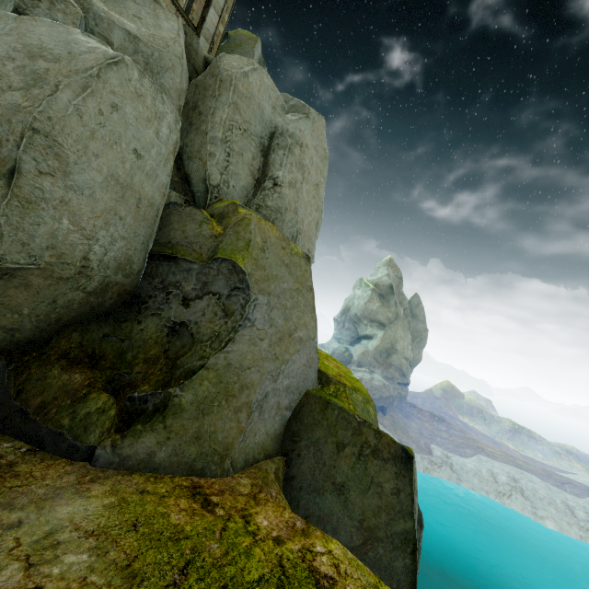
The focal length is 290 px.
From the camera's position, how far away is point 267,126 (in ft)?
42.5

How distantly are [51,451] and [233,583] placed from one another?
3.89 m

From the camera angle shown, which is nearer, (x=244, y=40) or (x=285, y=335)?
(x=285, y=335)

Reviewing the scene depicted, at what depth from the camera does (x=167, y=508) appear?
15.3ft

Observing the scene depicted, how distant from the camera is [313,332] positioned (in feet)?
30.5

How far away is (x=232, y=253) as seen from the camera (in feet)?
26.0

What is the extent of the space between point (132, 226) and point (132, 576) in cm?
613

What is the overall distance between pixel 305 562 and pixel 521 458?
62.4 metres

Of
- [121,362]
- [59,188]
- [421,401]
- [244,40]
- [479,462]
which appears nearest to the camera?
[59,188]

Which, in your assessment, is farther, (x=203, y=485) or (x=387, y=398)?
(x=387, y=398)

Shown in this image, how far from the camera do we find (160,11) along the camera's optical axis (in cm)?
961

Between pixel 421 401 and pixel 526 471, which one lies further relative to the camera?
pixel 421 401

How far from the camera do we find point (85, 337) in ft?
21.6

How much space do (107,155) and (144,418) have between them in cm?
521

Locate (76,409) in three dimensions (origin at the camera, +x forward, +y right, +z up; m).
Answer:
(5.50, -4.06, -2.16)

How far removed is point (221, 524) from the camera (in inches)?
183

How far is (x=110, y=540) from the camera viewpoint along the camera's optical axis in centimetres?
382

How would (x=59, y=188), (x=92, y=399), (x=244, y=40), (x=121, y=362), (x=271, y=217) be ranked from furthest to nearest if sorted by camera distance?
(x=244, y=40), (x=271, y=217), (x=121, y=362), (x=92, y=399), (x=59, y=188)

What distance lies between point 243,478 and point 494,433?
7323 centimetres

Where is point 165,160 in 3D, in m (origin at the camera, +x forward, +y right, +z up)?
(7.22, -3.17, 3.28)

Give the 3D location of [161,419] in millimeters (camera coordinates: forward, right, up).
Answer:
(5852, -2642, -2478)

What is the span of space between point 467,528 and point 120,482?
38399 millimetres

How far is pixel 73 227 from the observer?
5555 millimetres
